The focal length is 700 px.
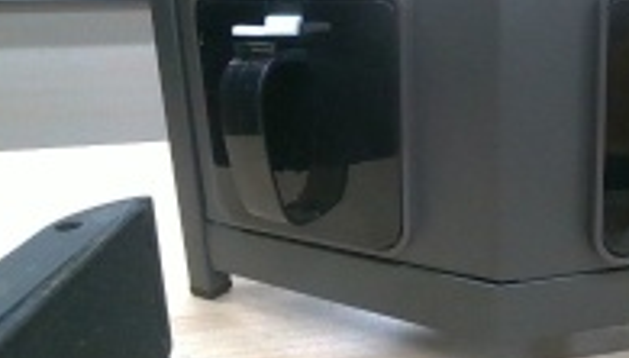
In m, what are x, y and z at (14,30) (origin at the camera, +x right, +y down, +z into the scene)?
(-0.586, -0.296, 1.503)

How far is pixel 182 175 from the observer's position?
0.903ft

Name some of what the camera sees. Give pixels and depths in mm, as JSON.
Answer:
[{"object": "dark grey tray", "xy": [520, 159], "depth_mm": 191}]

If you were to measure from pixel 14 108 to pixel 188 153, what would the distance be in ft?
4.594

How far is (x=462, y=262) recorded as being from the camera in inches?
8.05

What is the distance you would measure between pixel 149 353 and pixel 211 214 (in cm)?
17.8

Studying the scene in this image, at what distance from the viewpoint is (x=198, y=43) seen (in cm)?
25.1

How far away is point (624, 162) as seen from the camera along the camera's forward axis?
0.639 feet

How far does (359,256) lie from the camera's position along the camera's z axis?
232 millimetres

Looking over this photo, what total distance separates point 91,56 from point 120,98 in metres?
0.102

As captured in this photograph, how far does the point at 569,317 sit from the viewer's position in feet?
0.665

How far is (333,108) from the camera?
0.218 metres

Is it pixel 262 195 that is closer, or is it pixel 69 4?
pixel 262 195

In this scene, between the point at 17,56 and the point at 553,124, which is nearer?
the point at 553,124

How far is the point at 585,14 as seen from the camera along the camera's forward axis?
0.602ft

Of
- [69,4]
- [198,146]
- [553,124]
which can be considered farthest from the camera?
[69,4]

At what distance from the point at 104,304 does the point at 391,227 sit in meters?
0.139

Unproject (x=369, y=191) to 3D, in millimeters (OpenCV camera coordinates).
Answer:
(18, 4, 219)
